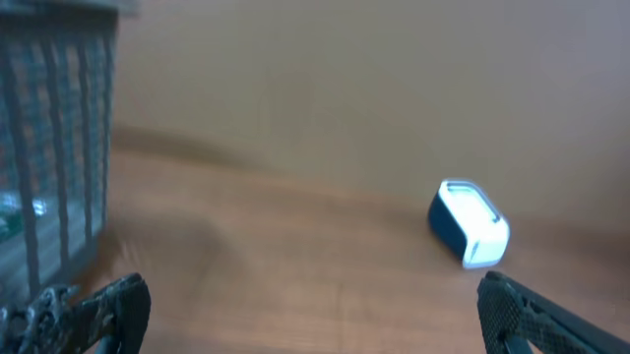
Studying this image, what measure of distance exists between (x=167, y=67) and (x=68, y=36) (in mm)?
360

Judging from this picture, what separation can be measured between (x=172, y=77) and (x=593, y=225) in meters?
0.947

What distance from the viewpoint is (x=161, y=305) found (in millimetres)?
328

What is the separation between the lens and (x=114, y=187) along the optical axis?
50.2 cm

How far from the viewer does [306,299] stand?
374 millimetres

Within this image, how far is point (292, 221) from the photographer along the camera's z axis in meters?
0.514

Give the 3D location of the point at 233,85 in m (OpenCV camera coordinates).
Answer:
(-0.148, -0.168, 0.577)

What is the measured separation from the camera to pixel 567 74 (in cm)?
57.6

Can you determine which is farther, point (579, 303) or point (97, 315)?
point (579, 303)

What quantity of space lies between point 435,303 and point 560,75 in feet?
1.591

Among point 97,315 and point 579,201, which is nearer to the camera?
point 97,315

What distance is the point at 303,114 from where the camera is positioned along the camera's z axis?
0.603 meters

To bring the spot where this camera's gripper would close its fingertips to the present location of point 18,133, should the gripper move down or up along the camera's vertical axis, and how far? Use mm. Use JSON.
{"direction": "up", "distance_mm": 63}

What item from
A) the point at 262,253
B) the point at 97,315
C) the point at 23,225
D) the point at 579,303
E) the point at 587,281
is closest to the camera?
the point at 97,315

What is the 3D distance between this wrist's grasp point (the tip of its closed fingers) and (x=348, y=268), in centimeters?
35.6

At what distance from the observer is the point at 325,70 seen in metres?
0.568

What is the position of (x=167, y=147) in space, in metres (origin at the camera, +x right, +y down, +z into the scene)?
(-0.291, -0.059, 0.627)

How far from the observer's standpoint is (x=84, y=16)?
23.4 centimetres

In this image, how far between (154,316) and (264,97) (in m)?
0.399

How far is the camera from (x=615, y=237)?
27.57 inches

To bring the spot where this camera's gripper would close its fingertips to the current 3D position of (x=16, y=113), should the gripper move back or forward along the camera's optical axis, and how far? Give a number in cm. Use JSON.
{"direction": "forward", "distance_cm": 10.4}

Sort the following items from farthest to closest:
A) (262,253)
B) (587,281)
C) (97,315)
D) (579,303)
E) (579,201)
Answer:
(579,201) > (587,281) > (579,303) > (262,253) > (97,315)

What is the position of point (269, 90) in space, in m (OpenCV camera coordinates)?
(-0.085, -0.158, 0.582)

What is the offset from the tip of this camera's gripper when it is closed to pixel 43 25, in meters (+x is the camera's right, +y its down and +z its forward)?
(-0.172, -0.131, 0.106)

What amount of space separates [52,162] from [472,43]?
0.608 meters

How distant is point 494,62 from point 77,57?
0.608m

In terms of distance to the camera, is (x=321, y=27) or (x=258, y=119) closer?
(x=321, y=27)
